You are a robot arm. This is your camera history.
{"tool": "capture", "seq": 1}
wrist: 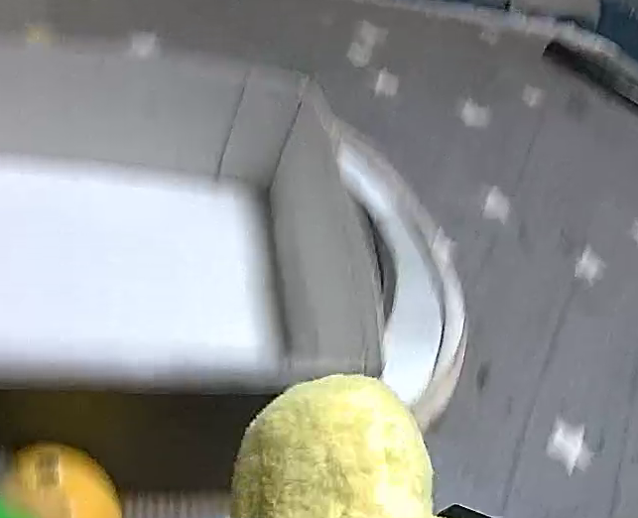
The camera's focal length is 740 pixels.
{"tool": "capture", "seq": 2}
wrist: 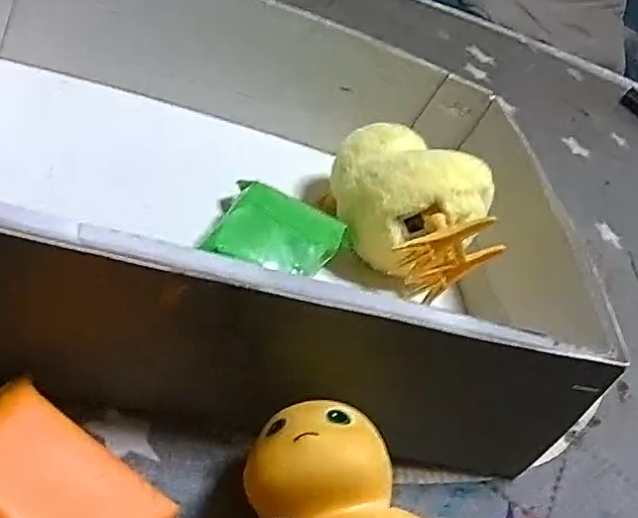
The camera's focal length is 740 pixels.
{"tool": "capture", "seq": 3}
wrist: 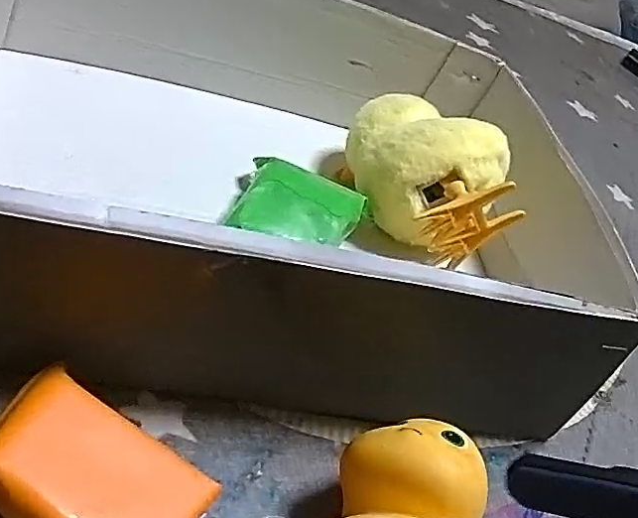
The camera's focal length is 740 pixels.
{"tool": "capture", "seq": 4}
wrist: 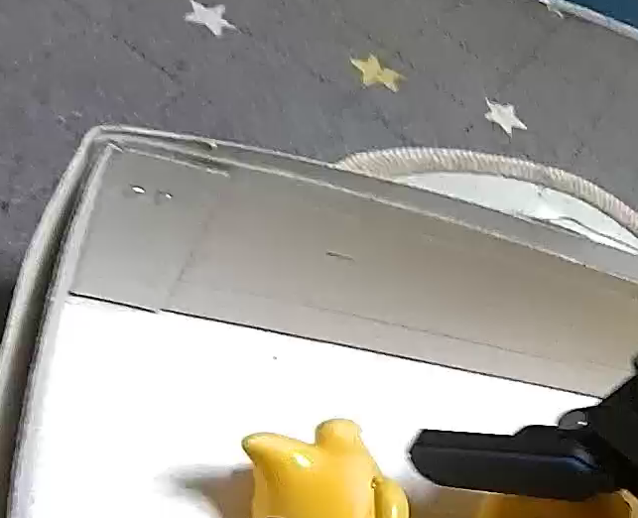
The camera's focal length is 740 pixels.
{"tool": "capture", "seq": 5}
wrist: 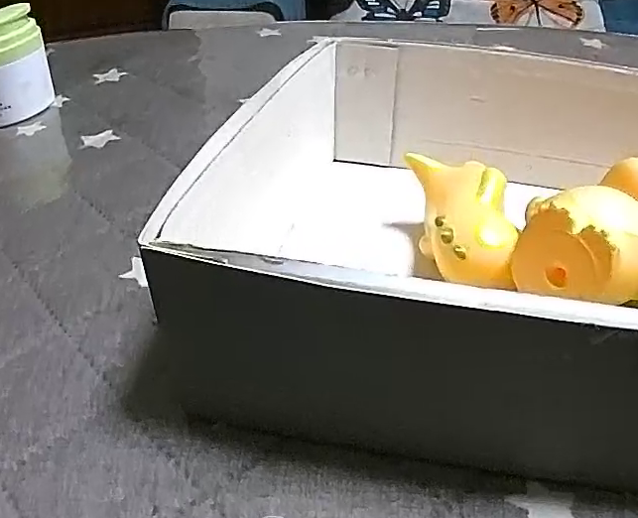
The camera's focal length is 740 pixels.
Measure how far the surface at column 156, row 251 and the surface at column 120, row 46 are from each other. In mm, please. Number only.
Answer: 464
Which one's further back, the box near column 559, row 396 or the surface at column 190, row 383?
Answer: surface at column 190, row 383
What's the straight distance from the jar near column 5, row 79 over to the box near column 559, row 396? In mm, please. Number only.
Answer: 430
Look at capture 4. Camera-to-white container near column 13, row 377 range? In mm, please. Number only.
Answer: 129
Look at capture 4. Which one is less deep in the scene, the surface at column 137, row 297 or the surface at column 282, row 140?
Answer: surface at column 137, row 297
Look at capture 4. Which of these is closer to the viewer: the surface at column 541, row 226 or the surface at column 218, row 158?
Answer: surface at column 218, row 158
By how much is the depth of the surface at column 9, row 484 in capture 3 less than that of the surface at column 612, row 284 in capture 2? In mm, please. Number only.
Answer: 264
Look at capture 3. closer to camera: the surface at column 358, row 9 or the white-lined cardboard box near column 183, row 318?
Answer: white-lined cardboard box near column 183, row 318
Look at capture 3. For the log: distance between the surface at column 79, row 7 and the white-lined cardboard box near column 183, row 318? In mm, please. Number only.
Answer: 194
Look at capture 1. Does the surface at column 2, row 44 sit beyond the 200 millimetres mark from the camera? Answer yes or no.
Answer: Yes
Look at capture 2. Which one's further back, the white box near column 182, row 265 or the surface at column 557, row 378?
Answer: surface at column 557, row 378
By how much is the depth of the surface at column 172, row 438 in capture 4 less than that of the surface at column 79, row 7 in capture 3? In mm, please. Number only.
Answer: 115
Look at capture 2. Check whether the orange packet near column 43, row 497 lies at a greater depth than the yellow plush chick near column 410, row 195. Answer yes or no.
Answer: No
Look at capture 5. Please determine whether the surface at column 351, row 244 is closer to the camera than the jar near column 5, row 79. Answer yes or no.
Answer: Yes
